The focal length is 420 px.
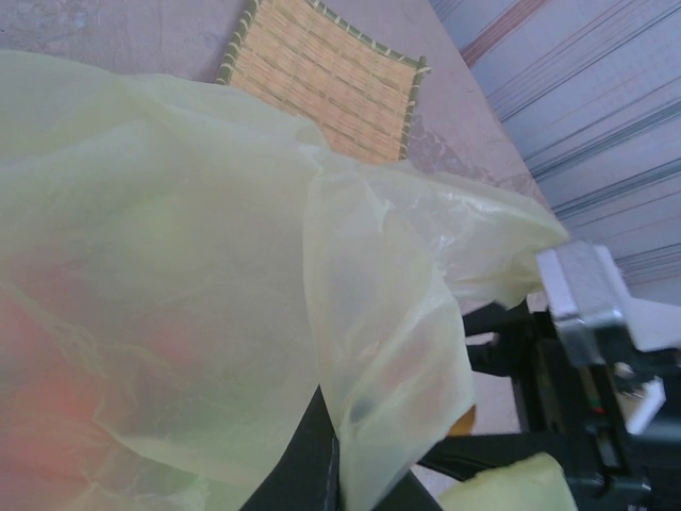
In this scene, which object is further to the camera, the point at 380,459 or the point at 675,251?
the point at 675,251

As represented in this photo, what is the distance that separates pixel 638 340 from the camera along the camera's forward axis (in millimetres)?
144

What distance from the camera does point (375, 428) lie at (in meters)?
0.07

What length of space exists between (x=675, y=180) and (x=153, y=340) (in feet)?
2.18

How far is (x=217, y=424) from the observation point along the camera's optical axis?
26.6 cm

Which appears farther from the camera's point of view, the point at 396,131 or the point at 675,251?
the point at 675,251

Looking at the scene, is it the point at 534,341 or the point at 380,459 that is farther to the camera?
the point at 534,341

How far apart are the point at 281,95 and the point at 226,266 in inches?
7.94

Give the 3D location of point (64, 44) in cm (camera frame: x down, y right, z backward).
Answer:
(-15.7, -20.5, -30.9)

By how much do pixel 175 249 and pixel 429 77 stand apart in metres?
0.43

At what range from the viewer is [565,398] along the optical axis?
0.19 meters

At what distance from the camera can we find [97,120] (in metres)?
0.30

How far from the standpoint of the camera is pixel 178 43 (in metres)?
0.36

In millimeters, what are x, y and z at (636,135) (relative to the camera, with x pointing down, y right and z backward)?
(-160, 412, -562)

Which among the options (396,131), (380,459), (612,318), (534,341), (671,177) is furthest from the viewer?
(671,177)

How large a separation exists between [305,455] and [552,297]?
13.7 centimetres

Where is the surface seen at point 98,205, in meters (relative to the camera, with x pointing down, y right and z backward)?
(-0.031, -0.157, -0.272)

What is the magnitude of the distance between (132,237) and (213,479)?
0.17 m

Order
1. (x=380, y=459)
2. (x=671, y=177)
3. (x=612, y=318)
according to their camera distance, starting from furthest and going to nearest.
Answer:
(x=671, y=177) > (x=612, y=318) > (x=380, y=459)

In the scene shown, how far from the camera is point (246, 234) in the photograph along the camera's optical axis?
10.70 inches

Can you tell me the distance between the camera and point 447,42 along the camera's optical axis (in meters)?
0.60

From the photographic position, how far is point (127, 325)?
0.882ft

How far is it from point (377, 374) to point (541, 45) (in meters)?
0.66
